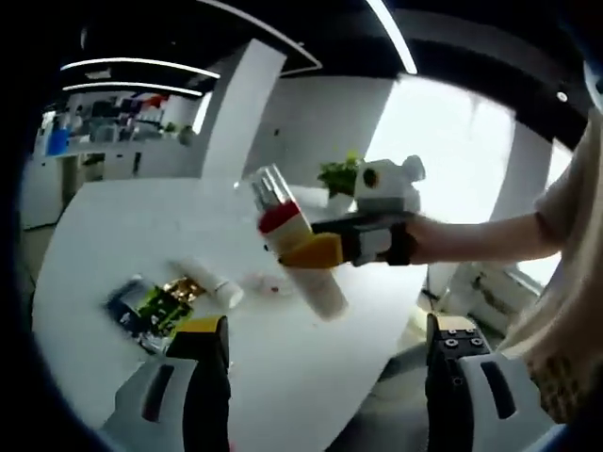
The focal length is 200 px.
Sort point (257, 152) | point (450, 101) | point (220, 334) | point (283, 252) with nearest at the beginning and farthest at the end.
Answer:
point (220, 334)
point (283, 252)
point (450, 101)
point (257, 152)

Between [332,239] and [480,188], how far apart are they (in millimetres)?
2353

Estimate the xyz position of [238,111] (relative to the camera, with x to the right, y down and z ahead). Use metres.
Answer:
(-1.111, -1.643, 2.213)

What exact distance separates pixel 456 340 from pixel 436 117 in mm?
2589

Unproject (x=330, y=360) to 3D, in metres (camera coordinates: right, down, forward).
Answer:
(0.016, 0.207, 0.275)

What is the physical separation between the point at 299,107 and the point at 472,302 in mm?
3623

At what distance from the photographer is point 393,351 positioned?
0.320 meters

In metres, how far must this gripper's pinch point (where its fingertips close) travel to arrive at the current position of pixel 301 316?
0.255

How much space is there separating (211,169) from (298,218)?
283.4 centimetres

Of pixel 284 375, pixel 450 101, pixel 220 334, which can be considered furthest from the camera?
pixel 450 101

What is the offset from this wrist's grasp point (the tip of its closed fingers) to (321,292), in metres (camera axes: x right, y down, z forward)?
(0.004, 0.007, 0.059)

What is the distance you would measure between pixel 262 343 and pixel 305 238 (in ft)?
0.697

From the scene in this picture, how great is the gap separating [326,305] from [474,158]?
2.408 m

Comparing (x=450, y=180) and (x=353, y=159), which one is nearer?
(x=353, y=159)

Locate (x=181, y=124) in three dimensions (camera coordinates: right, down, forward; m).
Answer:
(-3.707, -2.859, 3.811)

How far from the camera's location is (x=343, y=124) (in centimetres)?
248.8

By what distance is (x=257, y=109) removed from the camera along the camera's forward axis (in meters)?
2.402

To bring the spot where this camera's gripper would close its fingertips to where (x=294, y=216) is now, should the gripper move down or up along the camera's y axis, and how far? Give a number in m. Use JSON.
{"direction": "up", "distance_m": 0.063}

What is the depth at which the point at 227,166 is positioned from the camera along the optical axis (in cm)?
259.7

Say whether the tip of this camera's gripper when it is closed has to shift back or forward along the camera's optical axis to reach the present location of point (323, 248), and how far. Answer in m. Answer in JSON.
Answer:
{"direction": "forward", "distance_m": 0.033}

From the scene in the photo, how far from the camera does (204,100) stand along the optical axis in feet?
11.301

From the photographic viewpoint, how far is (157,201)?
0.539 meters

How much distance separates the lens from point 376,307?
1.462ft

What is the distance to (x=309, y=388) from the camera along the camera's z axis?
21.6 cm

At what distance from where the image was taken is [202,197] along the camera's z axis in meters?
0.717

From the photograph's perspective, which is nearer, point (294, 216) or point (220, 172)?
point (294, 216)

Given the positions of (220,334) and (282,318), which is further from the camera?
(282,318)
